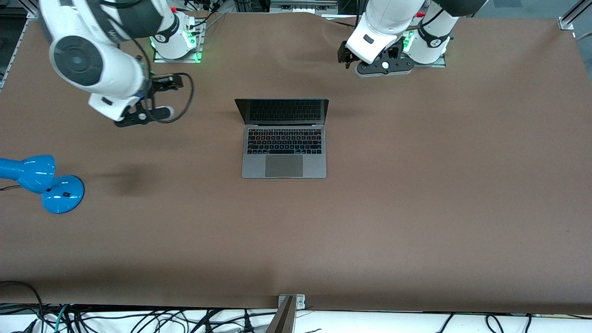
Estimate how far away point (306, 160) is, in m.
1.109
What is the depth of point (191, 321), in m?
0.951
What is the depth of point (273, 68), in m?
1.230
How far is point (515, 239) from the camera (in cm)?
102.7
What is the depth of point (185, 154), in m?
1.119
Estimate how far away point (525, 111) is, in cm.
118.0
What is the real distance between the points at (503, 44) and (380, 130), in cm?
68.9
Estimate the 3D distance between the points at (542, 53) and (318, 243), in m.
1.233
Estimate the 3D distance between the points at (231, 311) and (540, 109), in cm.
137.1
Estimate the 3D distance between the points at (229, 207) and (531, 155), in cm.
112.9
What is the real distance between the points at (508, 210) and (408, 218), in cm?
35.7
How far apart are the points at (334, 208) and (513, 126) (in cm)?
77.1
